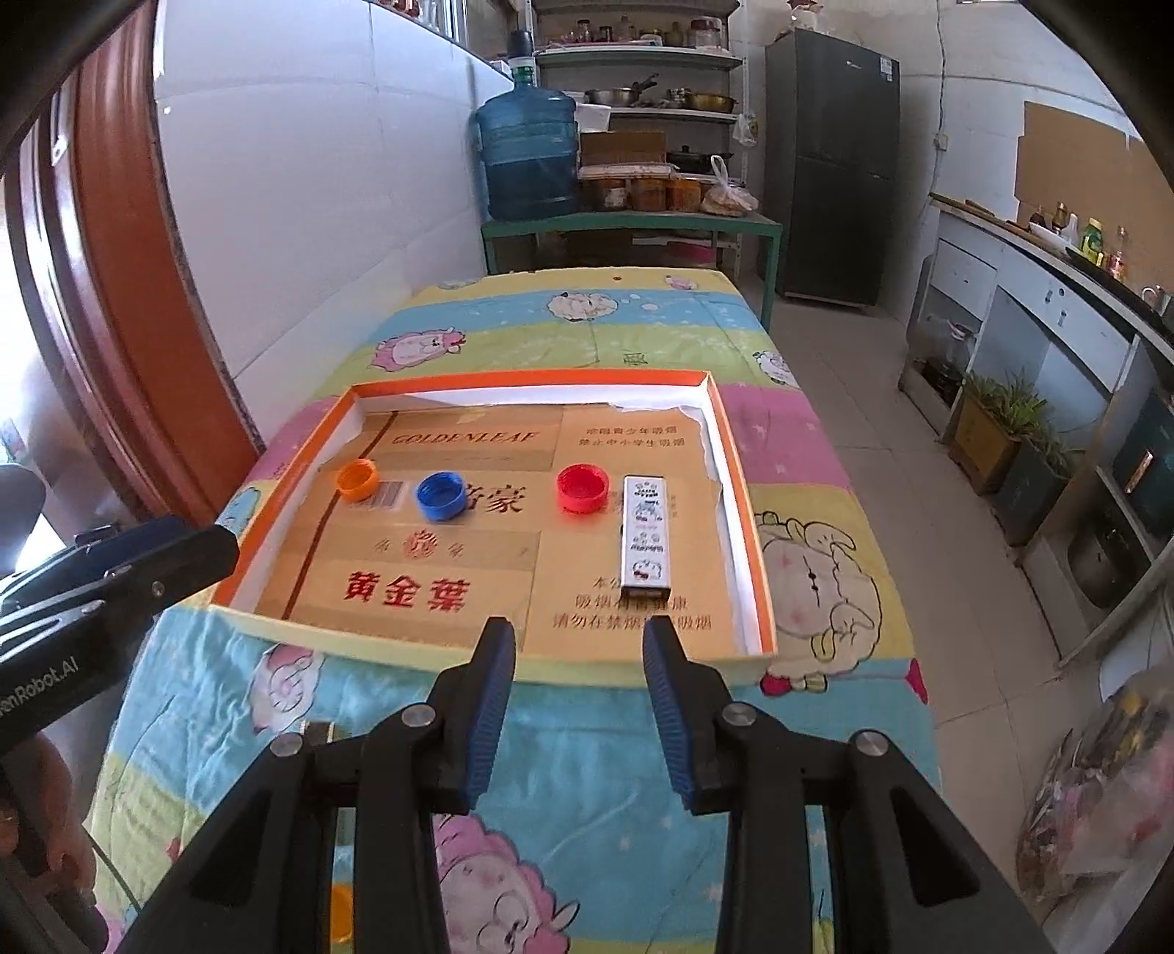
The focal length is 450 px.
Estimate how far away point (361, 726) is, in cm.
18.0
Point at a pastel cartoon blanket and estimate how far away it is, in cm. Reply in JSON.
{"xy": [580, 853], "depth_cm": 14.2}
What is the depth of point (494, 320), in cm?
49.7
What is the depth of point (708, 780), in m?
0.07
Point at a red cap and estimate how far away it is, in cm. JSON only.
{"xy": [580, 485], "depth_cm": 27.3}
